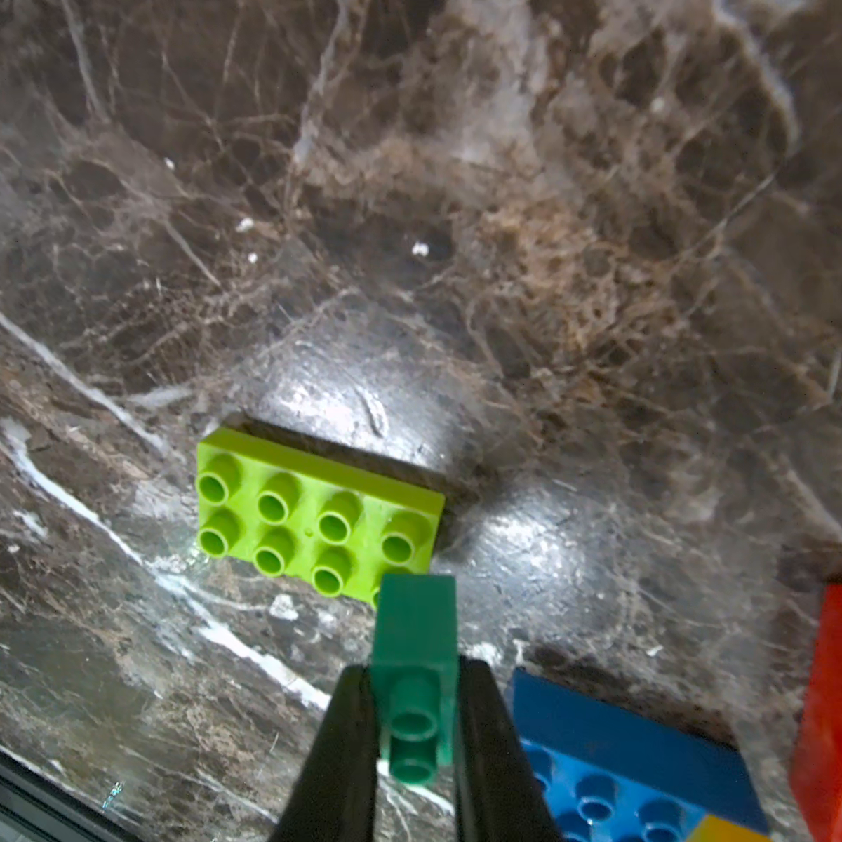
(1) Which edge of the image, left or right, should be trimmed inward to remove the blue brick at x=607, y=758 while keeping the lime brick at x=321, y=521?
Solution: right
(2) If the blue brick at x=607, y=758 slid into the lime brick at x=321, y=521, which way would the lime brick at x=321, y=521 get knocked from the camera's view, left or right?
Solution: left
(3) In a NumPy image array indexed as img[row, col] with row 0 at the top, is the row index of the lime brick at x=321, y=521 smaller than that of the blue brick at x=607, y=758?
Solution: yes
